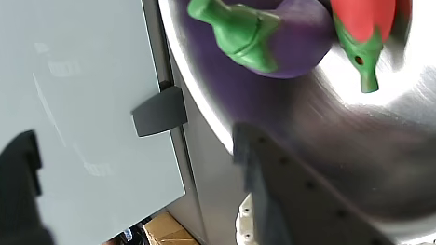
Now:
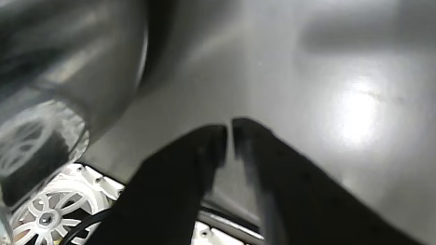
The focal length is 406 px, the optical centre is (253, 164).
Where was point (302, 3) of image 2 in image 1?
out of view
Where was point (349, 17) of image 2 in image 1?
out of view
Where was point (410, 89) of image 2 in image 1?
out of view
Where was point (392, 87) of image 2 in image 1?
out of view
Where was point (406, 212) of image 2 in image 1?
out of view
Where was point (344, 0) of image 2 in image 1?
out of view
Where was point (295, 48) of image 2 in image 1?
out of view
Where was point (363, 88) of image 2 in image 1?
out of view
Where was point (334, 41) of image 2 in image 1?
out of view
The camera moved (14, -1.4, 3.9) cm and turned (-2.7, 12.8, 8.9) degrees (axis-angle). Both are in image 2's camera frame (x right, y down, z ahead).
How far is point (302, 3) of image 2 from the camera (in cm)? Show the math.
Same point in image 1: out of view, so can't triangulate
Depth: about 12.6 cm
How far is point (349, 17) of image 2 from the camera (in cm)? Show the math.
Same point in image 1: out of view, so can't triangulate
Depth: about 12.0 cm
